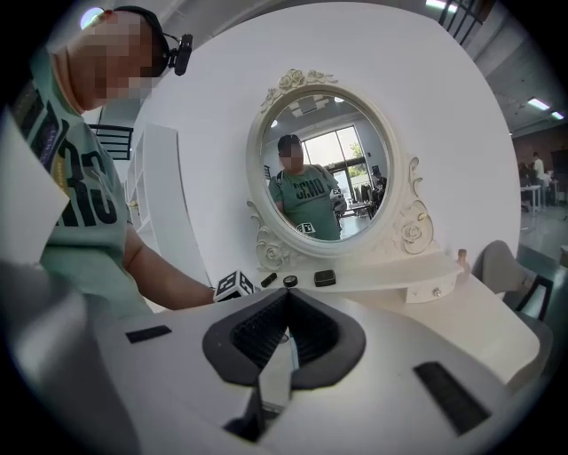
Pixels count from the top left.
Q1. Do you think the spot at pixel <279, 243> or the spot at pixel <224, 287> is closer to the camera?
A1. spot at pixel <224, 287>

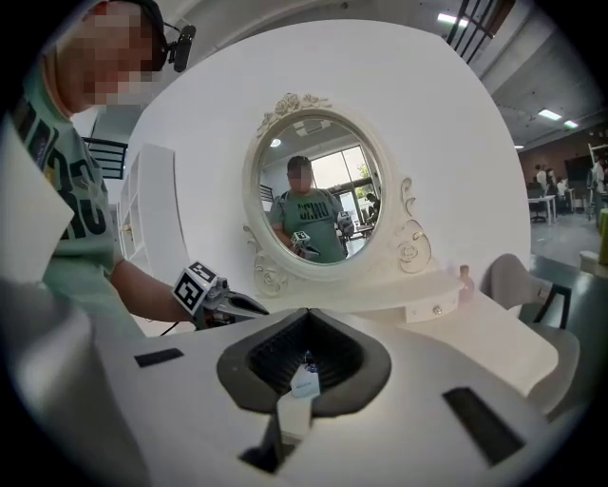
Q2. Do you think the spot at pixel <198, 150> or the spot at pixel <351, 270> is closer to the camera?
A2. spot at pixel <351, 270>

